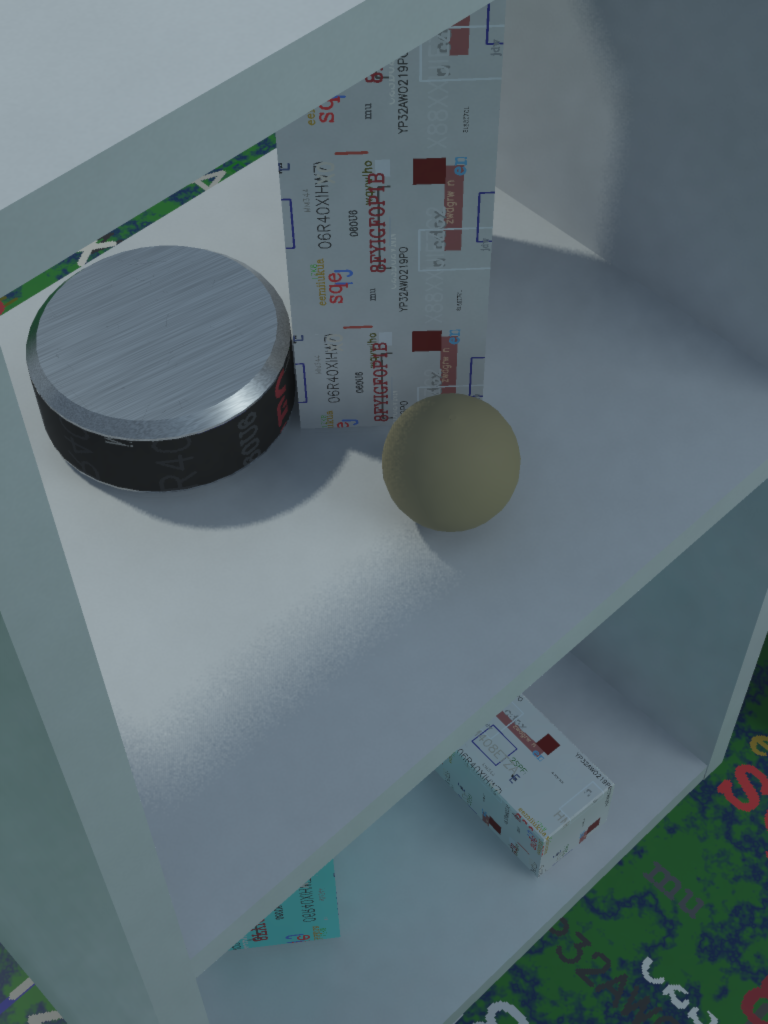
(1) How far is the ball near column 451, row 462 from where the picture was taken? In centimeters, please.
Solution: 45.2 cm
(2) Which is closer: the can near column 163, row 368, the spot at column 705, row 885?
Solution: The can near column 163, row 368
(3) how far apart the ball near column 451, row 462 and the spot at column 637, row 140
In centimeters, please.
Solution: 13.8 cm
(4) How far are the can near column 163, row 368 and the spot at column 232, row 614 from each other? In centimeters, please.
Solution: 8.1 cm
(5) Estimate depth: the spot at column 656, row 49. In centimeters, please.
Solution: 47.8 cm
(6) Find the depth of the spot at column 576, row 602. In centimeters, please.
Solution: 46.8 cm
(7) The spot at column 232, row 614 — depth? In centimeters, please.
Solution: 46.7 cm
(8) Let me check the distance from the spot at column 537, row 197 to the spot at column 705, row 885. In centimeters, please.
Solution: 32.6 cm
